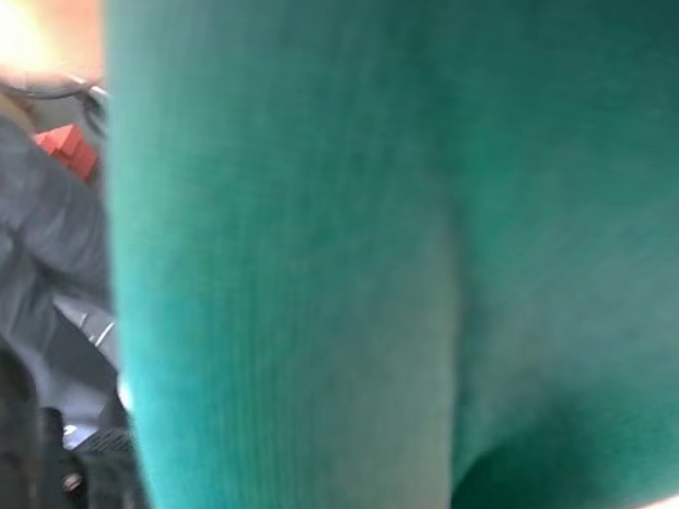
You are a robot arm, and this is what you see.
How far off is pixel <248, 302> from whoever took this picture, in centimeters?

6.7 cm

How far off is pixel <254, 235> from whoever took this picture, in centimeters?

6.6 cm

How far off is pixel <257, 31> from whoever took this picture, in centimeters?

6.3 cm

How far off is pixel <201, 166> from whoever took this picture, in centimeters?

6.5 cm

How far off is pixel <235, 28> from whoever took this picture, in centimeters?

6.3 cm

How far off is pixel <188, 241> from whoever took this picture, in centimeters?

6.6 cm

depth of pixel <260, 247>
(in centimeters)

6.6 cm

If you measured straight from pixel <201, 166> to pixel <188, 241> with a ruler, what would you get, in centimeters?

0.9 cm

